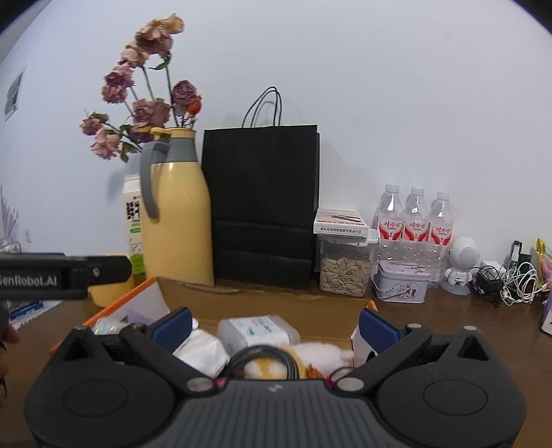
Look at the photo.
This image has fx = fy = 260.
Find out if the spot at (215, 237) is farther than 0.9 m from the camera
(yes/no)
no
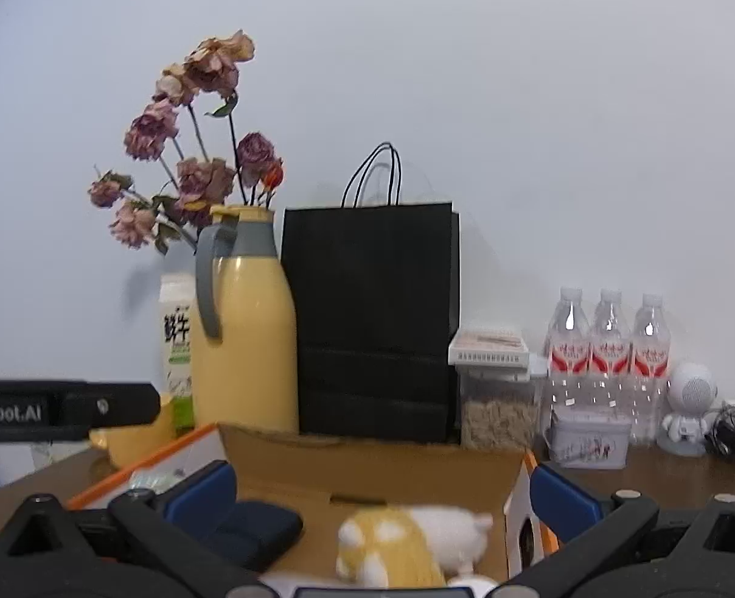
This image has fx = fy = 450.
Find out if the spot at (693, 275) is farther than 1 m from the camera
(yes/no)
no
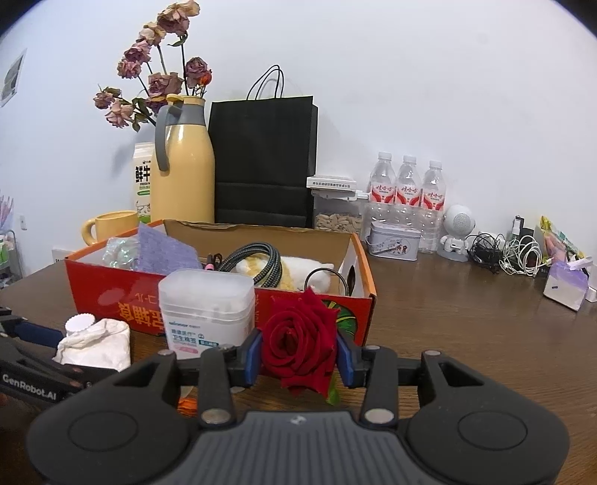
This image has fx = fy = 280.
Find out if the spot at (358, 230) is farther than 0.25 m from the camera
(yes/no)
yes
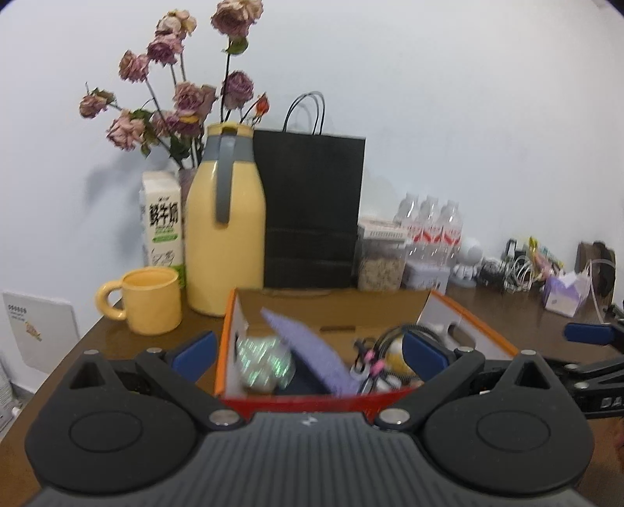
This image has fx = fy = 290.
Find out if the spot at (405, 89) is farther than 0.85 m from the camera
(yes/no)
no
